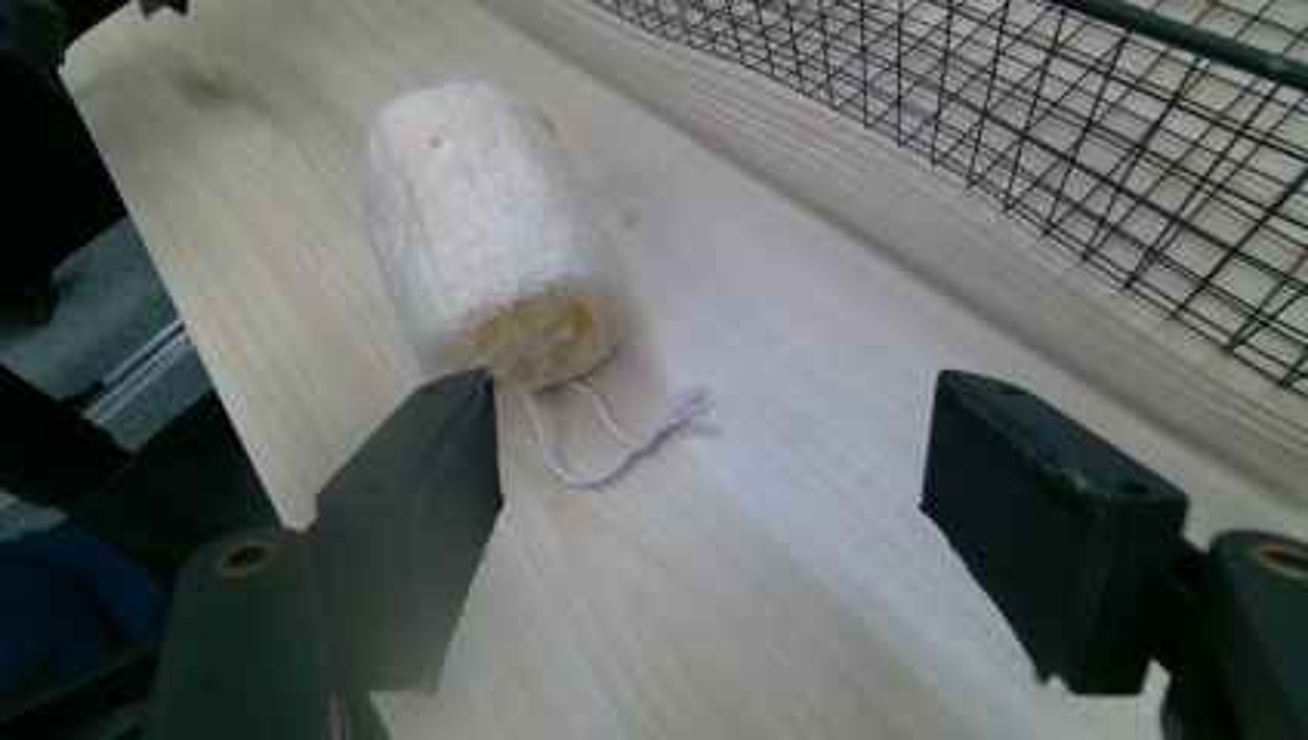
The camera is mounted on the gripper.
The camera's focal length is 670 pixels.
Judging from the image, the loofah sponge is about 91 mm long.
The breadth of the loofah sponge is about 56 mm.
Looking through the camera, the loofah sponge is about 167 mm away.
